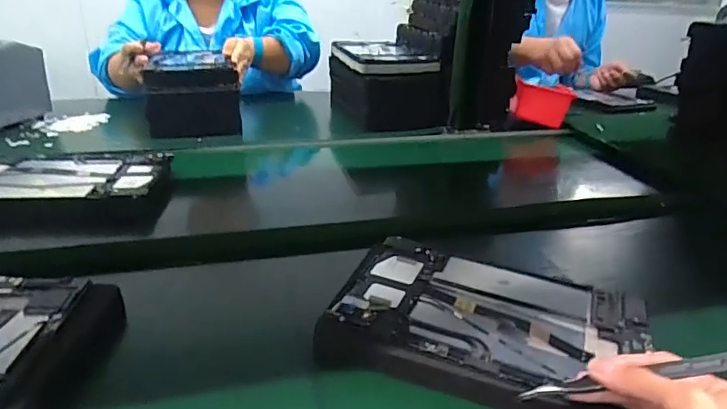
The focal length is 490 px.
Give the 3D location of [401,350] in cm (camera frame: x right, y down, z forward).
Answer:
(2.9, 11.1, 37.4)

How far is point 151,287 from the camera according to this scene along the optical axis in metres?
0.79

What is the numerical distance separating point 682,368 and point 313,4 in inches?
87.24

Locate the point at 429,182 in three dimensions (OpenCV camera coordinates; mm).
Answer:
(136, -46, 1016)

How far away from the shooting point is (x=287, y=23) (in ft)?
3.50

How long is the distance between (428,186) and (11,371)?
79.5cm

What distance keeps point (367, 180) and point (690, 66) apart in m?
0.63

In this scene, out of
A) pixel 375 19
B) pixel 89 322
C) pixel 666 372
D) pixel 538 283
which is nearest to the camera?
pixel 666 372

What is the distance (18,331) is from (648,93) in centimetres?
142.4

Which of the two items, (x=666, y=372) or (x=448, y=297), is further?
(x=448, y=297)

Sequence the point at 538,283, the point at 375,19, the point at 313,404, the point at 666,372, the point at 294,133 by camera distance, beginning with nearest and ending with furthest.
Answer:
the point at 666,372 < the point at 313,404 < the point at 538,283 < the point at 294,133 < the point at 375,19

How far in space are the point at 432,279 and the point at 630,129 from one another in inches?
28.56

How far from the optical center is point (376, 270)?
465 millimetres

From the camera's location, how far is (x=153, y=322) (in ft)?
2.58

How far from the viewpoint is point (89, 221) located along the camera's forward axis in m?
0.64

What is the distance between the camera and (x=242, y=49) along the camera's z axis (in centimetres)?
95.1

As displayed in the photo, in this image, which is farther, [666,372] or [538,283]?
[538,283]

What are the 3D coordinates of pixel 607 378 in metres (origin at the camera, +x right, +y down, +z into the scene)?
(0.142, 0.101, 0.287)

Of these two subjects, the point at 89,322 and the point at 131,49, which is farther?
the point at 131,49

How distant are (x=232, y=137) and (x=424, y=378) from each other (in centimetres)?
67.7

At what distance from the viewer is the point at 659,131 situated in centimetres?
94.3

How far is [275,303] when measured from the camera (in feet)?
2.99

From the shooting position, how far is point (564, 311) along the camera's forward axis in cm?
41.5
